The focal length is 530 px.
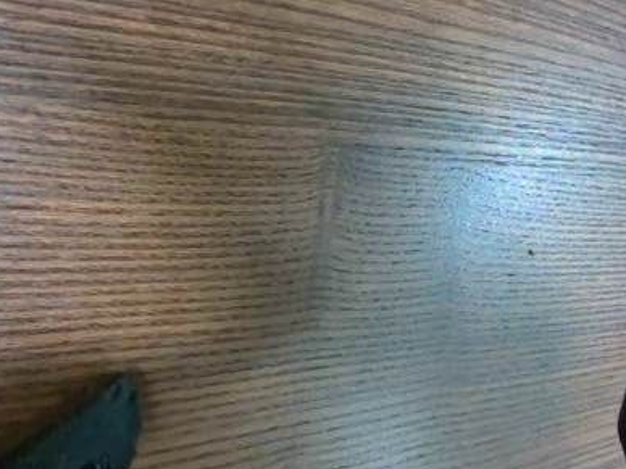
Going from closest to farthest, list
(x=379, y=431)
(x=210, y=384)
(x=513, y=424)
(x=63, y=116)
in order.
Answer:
1. (x=63, y=116)
2. (x=210, y=384)
3. (x=379, y=431)
4. (x=513, y=424)

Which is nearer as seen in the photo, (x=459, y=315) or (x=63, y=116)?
(x=63, y=116)

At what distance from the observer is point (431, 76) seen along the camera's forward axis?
4.62 inches

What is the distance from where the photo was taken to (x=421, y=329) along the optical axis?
0.433 feet

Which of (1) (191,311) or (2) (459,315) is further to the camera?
(2) (459,315)

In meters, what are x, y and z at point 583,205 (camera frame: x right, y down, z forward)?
(0.081, -0.009, 0.147)

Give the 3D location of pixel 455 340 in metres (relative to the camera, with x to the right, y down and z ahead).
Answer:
(0.038, 0.028, 0.138)

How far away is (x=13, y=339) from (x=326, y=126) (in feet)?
0.22

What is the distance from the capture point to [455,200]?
0.13 meters

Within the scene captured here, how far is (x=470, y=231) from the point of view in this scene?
0.431ft

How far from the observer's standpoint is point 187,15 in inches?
3.75

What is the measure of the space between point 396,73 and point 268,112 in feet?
0.10

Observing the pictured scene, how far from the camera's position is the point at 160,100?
97mm

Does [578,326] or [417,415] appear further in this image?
[578,326]

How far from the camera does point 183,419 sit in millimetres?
112

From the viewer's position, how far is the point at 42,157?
9.2 centimetres

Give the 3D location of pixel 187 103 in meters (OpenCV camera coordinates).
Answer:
(-0.023, -0.024, 0.099)

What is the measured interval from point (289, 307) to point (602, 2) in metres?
0.12

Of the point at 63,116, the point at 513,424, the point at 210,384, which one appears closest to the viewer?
the point at 63,116

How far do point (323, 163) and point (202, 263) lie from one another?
0.104 ft

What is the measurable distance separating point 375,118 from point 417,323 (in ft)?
0.17

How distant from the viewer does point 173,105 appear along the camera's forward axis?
9.8 centimetres
